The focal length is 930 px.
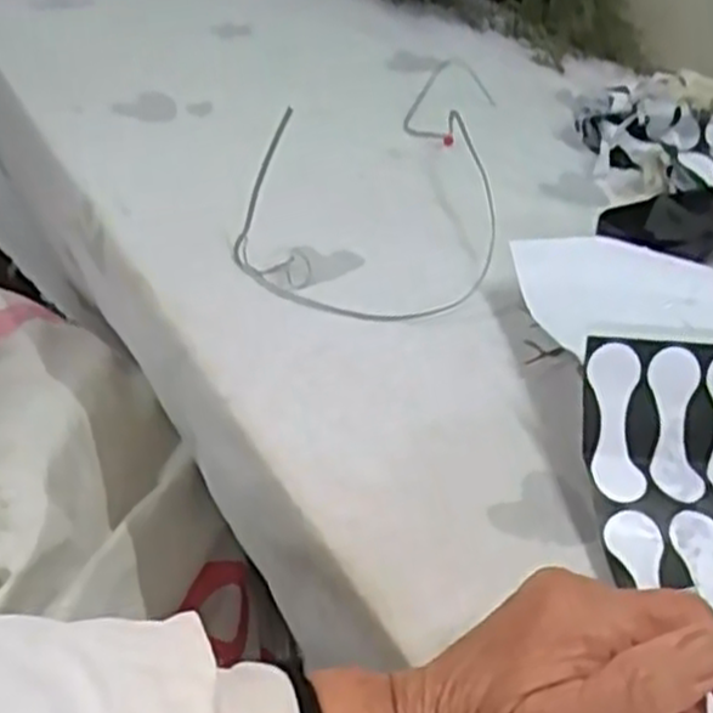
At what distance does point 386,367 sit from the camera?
1.613ft

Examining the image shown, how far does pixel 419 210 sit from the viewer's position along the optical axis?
24.01 inches

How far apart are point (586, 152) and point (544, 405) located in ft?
1.000

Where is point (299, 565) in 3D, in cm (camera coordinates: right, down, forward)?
(-2.7, 9.7, 43.8)

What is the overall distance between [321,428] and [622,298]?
0.181 metres

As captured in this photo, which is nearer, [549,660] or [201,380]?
[549,660]

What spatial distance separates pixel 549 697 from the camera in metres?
0.282

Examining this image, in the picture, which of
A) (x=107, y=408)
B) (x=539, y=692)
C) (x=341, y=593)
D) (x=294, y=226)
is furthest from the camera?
(x=107, y=408)

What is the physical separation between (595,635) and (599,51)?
2.276 feet

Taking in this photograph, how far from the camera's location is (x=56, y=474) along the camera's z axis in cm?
57.0

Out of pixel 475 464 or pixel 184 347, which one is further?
pixel 184 347

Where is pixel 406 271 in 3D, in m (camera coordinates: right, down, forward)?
(0.030, -0.051, 0.562)

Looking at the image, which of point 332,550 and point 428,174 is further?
point 428,174

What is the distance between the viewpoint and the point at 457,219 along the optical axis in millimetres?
590

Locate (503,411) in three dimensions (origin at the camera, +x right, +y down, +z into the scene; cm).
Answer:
(7.4, 2.8, 47.1)

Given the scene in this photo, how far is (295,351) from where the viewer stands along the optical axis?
0.500 metres

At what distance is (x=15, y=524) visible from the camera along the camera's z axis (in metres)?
0.543

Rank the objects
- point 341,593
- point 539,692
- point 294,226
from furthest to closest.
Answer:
point 294,226, point 341,593, point 539,692

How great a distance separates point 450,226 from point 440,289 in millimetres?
63

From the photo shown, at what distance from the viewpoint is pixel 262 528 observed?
0.463m

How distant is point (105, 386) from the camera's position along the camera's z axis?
703mm

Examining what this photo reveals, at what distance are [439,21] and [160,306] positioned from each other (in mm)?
567

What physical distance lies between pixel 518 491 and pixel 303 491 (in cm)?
10.0
